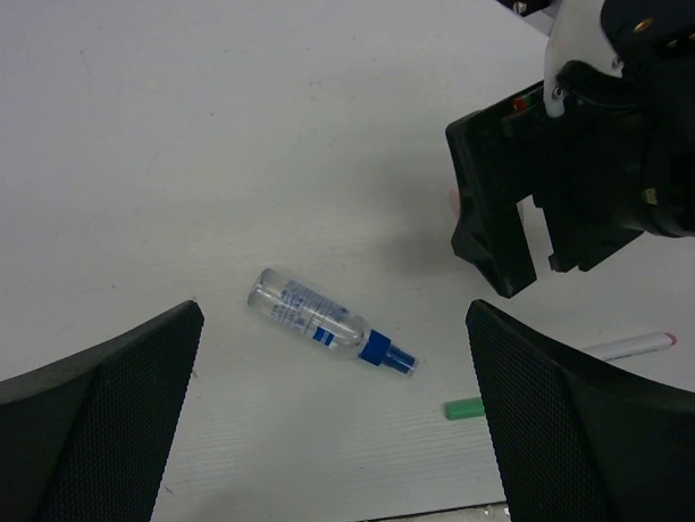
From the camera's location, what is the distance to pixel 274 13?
0.392 metres

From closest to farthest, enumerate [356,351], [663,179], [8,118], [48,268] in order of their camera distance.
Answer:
[663,179]
[356,351]
[48,268]
[8,118]

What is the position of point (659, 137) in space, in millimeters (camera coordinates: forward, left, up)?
(168, -121, 48)

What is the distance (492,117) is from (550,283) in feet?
0.659

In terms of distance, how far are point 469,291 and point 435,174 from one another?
10.1 centimetres

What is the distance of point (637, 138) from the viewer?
0.577ft

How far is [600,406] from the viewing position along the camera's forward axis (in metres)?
0.075

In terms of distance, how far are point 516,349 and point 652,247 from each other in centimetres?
33.8

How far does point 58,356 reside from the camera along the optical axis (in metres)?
0.325

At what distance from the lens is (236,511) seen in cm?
31.1

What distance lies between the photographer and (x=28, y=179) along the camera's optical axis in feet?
1.146

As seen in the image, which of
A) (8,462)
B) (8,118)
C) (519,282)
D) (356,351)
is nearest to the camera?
(8,462)

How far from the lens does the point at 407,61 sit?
0.389 m

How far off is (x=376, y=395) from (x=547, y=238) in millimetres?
190

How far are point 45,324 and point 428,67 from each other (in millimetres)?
373

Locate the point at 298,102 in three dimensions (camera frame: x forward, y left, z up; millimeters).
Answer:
(375, 42, 134)

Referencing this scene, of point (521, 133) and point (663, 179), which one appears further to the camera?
point (521, 133)

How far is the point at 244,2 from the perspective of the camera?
15.43 inches

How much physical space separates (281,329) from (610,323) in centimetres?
26.4

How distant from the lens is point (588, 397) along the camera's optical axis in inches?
3.10

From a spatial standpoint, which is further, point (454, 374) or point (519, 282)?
point (454, 374)

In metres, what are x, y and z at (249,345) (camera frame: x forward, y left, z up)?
(0.334, 0.074, -0.063)

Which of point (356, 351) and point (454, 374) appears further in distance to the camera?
point (454, 374)
